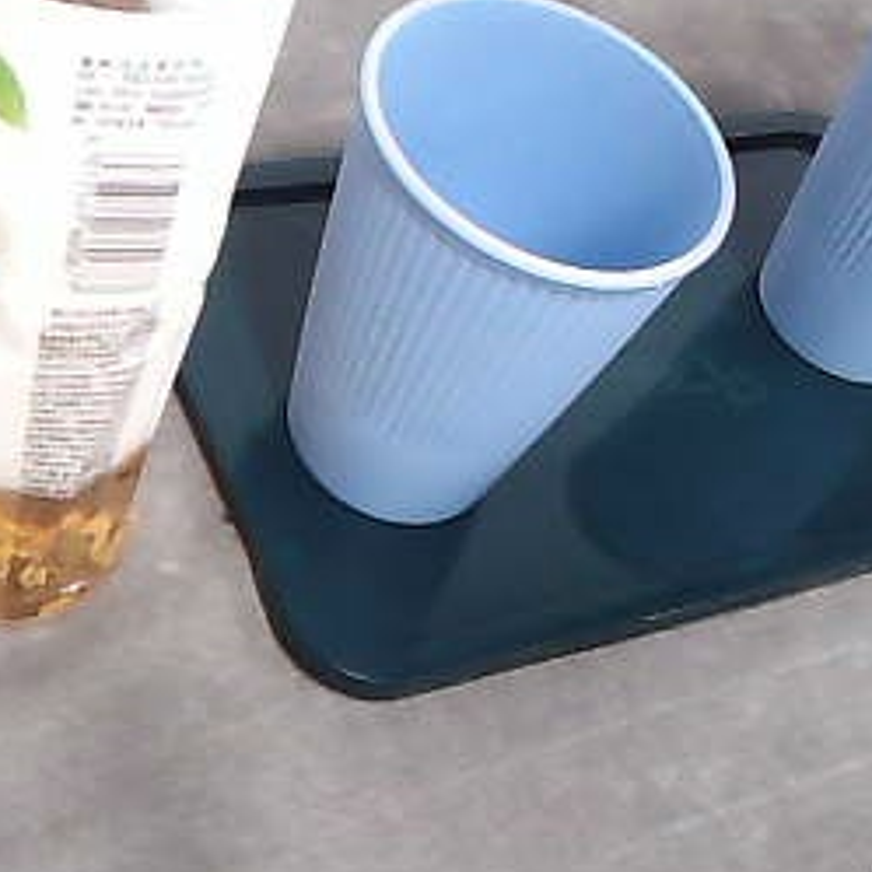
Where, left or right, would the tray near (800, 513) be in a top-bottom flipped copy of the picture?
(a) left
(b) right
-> (b) right
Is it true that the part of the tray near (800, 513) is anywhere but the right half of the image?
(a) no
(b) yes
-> (a) no
